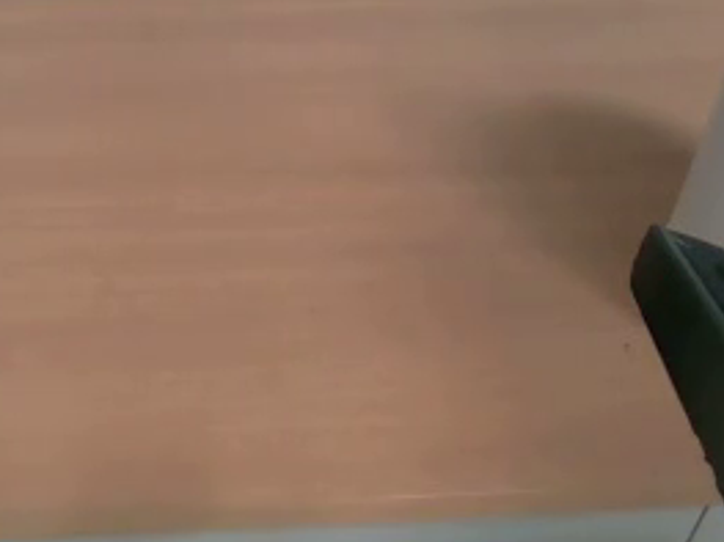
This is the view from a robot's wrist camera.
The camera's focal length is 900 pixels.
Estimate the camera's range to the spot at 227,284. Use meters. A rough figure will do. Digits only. 0.49
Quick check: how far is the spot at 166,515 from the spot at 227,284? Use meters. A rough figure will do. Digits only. 0.15
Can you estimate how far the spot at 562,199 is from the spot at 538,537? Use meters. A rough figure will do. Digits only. 0.22
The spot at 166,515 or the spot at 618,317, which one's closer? spot at 166,515
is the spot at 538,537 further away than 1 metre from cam No.
